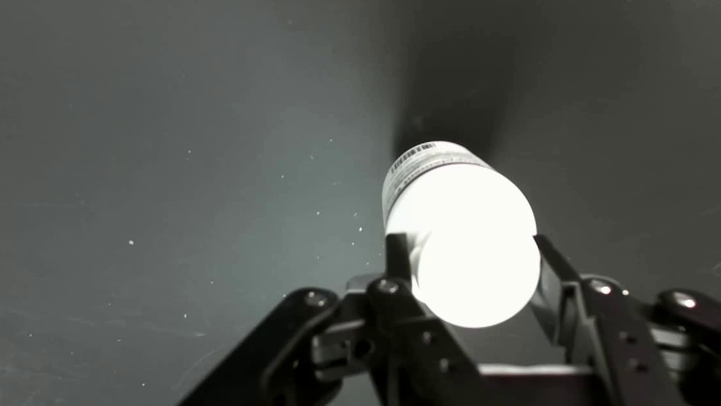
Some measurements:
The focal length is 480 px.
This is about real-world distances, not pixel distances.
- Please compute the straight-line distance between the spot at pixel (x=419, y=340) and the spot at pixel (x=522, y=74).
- 197 millimetres
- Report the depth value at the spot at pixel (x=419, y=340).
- 95 millimetres
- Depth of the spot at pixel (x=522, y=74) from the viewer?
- 250 millimetres
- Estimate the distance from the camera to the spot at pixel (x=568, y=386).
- 90 millimetres
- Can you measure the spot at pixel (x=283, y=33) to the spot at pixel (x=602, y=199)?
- 202 millimetres
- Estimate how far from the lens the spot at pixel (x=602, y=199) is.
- 272 millimetres
